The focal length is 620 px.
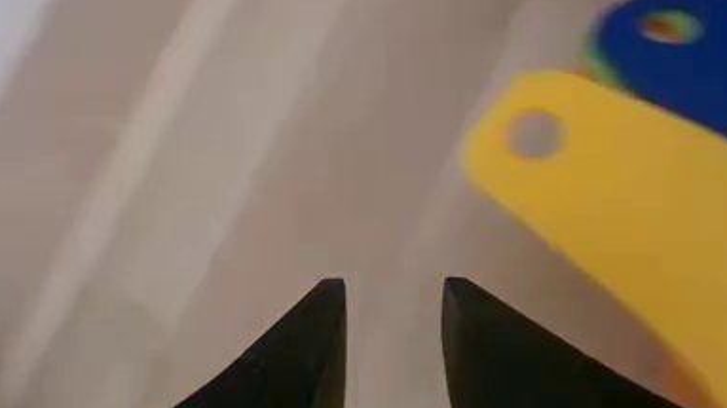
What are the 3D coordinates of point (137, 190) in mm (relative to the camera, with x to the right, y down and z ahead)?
(-69, -4, 184)

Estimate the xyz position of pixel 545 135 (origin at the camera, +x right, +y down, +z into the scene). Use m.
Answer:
(0.035, -0.013, 0.121)

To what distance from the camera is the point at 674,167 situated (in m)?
0.112

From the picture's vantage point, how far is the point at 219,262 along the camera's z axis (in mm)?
177

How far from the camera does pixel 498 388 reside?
78 millimetres

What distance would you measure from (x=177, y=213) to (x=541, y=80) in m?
0.111

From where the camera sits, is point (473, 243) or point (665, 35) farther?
point (473, 243)

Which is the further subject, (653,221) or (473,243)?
(473,243)

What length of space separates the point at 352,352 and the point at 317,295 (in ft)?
0.250

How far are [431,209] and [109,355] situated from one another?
103 millimetres

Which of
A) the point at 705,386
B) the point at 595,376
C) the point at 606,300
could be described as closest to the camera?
the point at 595,376

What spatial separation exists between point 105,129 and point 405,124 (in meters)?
0.093

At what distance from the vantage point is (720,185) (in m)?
0.110

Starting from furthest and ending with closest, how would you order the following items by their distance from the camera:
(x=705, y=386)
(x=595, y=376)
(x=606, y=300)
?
1. (x=606, y=300)
2. (x=705, y=386)
3. (x=595, y=376)

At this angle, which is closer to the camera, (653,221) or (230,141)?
(653,221)

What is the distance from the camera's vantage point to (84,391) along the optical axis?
17.5 centimetres

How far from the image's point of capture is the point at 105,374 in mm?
176

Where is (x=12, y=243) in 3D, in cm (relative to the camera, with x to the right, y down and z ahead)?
(-10.9, 1.2, 18.6)

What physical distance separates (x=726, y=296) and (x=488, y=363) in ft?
0.168

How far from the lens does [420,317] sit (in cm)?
16.8

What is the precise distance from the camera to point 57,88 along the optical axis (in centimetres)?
19.3

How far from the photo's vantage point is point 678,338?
106 mm

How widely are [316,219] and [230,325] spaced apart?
0.039 m
